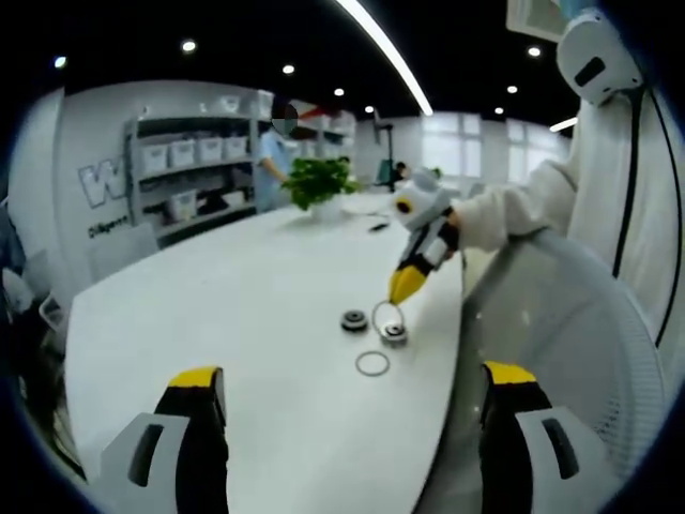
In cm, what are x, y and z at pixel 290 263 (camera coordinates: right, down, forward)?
(-15.4, 0.4, 60.3)

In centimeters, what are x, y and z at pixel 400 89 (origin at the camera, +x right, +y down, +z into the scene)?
(117.0, -381.1, 385.1)

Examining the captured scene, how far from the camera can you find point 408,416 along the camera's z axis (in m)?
0.201

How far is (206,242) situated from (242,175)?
235.4 cm

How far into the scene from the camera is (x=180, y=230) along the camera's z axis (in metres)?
2.076

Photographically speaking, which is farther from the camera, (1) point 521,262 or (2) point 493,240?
(2) point 493,240

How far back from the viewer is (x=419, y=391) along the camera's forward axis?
0.759 ft

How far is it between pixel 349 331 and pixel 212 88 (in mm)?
3472

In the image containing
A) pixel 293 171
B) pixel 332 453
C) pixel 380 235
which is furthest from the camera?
pixel 293 171

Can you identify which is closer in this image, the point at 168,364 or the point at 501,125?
the point at 168,364

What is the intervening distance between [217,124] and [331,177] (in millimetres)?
2159

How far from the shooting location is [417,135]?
4665 millimetres

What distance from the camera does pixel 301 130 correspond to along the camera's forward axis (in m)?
3.262

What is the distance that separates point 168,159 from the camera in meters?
1.481

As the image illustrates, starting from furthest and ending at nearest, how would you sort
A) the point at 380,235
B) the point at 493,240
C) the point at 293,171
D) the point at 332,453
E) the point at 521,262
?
the point at 293,171
the point at 380,235
the point at 493,240
the point at 521,262
the point at 332,453

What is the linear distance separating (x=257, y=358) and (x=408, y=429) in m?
0.222

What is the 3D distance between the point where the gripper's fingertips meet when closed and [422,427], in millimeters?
154

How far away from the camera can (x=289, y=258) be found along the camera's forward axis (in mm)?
642

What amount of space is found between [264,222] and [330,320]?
939mm

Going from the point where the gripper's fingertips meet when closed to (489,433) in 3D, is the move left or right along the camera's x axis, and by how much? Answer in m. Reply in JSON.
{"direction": "right", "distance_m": 0.052}

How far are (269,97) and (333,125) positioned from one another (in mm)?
1747

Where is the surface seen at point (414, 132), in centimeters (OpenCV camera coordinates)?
(161.4, -313.7, 467.2)

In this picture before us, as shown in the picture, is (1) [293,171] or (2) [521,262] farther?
(1) [293,171]

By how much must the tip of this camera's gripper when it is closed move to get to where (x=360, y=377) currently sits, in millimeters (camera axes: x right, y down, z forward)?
(12, 85, 144)

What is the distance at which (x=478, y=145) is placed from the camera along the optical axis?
4074 mm

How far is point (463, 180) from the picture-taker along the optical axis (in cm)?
450.9

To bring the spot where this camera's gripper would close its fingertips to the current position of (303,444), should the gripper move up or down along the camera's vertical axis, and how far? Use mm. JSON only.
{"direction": "down", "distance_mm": 125}
